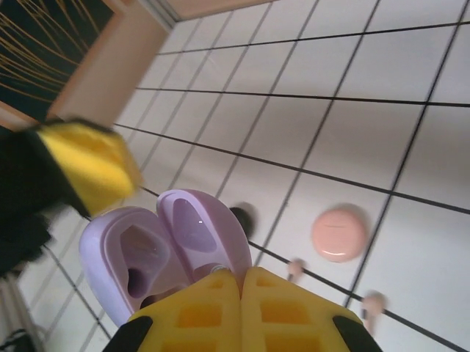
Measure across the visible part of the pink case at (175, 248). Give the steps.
Physical span ≈ 5.0 cm
Opposite edges: (85, 276), (241, 228)
Apparent span = sqrt((241 - 85)^2 + (276 - 228)^2) = 163 px
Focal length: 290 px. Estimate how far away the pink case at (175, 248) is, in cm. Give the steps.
Distance = focal length * physical span / apparent span = 290 * 5.0 / 163 = 8.9 cm
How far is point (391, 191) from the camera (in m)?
0.270
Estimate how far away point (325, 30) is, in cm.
41.0
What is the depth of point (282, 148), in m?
0.364
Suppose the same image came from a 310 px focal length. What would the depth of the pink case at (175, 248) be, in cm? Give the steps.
Distance = focal length * physical span / apparent span = 310 * 5.0 / 163 = 9.5 cm
